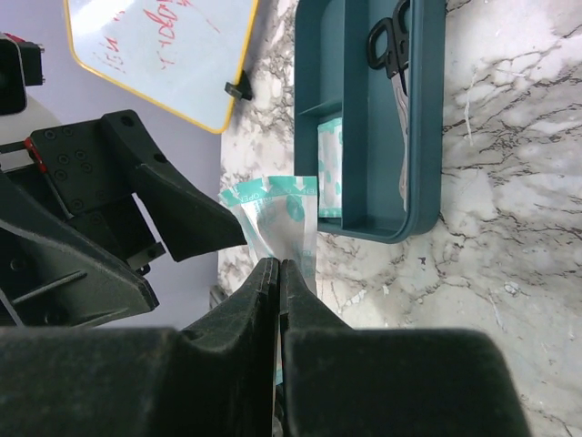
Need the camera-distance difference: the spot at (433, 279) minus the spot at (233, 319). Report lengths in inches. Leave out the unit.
6.0
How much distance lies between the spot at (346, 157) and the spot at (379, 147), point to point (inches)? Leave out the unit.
1.0
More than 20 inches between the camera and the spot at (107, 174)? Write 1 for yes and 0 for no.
0
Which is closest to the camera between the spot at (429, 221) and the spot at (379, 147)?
spot at (429, 221)
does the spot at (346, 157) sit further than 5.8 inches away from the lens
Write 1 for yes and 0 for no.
1
